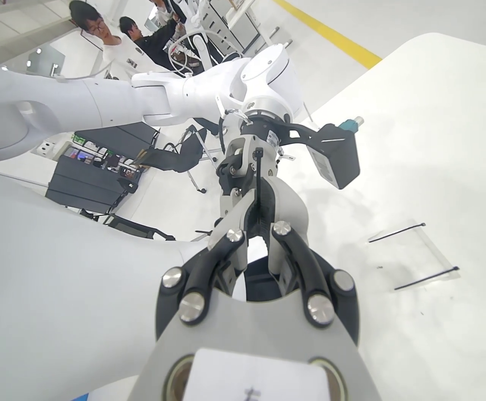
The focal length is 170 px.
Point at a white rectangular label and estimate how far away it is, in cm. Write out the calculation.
Location: (220, 375)
Endpoints: (190, 374), (325, 374)
Size in pixels = 325 - 190 = 135 px
Physical size ≈ 3.6 cm
Distance = focal length · physical size / size in pixels = 170 · 3.6 / 135 = 4.5 cm
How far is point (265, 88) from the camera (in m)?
0.243
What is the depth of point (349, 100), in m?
0.503
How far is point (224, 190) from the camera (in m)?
0.197
